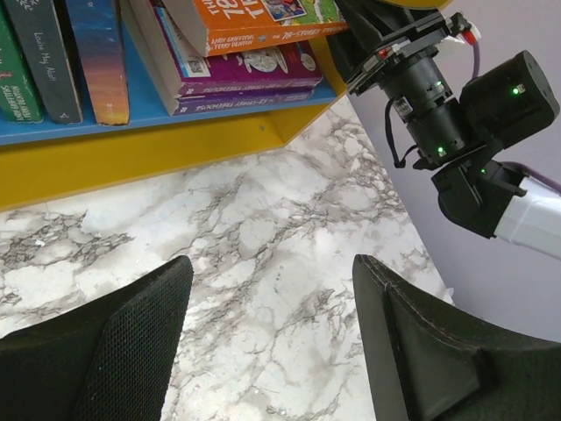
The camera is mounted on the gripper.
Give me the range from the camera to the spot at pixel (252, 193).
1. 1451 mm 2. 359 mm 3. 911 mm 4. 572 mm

4

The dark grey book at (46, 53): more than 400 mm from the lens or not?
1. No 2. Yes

1

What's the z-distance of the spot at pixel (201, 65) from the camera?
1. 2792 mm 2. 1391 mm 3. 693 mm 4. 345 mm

4

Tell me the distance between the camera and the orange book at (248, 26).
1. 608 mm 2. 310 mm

2

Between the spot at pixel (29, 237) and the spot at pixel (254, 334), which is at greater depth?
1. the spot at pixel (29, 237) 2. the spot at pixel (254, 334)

2

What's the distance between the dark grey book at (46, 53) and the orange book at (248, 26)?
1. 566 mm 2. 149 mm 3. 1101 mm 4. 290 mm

2

